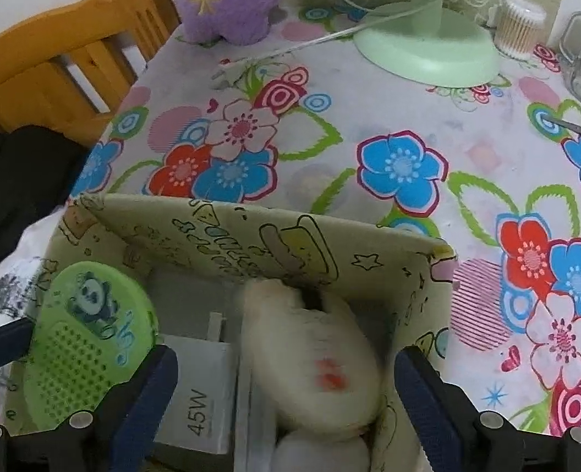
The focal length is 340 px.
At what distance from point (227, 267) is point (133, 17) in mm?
457

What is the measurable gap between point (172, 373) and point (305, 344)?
65mm

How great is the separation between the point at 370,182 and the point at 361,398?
0.537 ft

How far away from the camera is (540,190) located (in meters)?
0.23

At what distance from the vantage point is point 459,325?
7.75 inches

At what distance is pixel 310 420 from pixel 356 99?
0.895 feet

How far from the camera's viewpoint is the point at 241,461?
0.439 ft

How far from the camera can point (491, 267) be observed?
0.21 meters

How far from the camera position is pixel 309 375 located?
0.14 metres

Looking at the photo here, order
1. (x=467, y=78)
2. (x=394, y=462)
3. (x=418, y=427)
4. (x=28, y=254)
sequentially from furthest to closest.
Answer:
(x=28, y=254)
(x=467, y=78)
(x=394, y=462)
(x=418, y=427)

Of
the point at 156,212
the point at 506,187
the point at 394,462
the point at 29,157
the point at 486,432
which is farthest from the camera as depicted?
the point at 29,157

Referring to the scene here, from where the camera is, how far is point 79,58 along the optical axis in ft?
1.58

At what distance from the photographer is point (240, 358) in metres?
0.15

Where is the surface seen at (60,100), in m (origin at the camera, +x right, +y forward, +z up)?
(-0.519, 0.597, 0.321)

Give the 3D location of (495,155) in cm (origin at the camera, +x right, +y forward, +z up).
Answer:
(17.8, 25.2, 7.3)

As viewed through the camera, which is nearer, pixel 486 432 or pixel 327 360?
pixel 486 432

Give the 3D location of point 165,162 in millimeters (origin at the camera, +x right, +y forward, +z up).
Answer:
(-117, 299, 70)

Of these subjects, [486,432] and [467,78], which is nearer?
[486,432]

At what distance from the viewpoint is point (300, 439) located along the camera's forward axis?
13.3cm

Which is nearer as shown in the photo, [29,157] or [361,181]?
[361,181]

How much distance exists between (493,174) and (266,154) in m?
0.19

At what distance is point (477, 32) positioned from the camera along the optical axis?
1.005 ft

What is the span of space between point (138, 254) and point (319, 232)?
0.443ft
